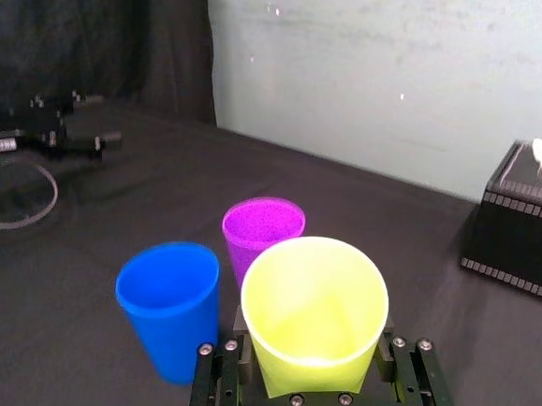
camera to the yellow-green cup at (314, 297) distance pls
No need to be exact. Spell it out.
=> Eighteen centimetres
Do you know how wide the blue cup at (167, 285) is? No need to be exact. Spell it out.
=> Six centimetres
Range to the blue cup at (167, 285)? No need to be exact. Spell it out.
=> Twenty-seven centimetres
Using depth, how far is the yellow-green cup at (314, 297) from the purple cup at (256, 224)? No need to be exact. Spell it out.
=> Fifteen centimetres
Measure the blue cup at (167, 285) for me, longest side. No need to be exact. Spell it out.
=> Nine centimetres
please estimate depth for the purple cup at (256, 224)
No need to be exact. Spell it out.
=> Thirty-two centimetres
